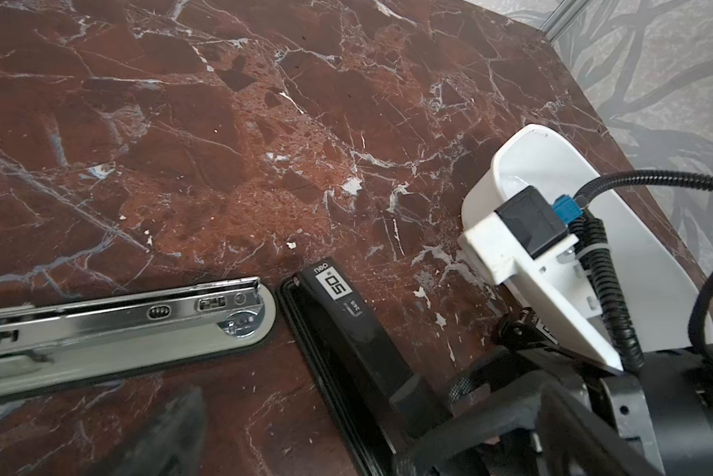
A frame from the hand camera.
Tallying items from right to left across the image, does the opened stapler seen at x=57, y=338 get tallied before the black stapler seen at x=347, y=322?

no

Seen from the camera, in which direction would pushing the opened stapler seen at x=57, y=338 sideways first bring it nearer to the black stapler seen at x=347, y=322: left or right?

right

After mirroring the image left-to-right, is the white bin seen at x=550, y=152 on the left or right side?

left

